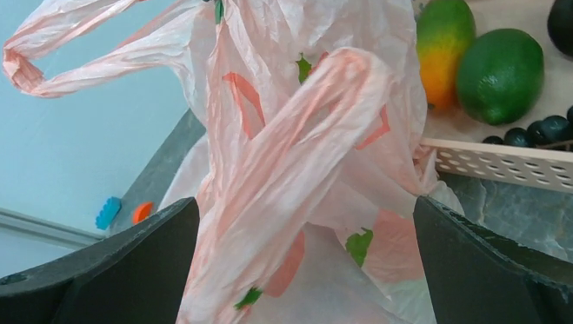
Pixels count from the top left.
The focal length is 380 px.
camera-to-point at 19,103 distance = 0.662 metres.
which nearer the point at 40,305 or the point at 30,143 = The point at 40,305.
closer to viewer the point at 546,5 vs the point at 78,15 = The point at 78,15.
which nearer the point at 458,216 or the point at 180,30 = The point at 458,216.
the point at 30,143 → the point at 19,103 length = 0.076 metres.
